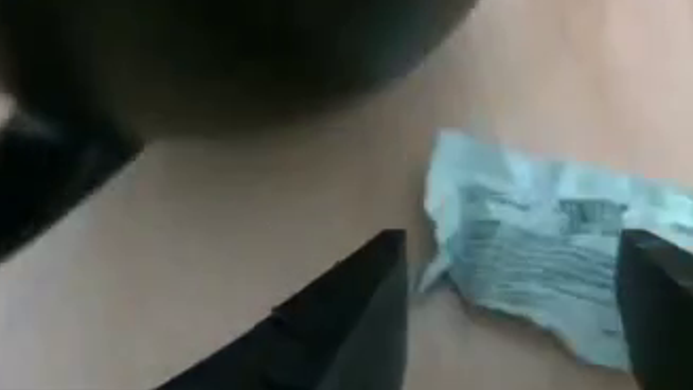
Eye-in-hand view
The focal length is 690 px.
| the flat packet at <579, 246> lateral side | right |
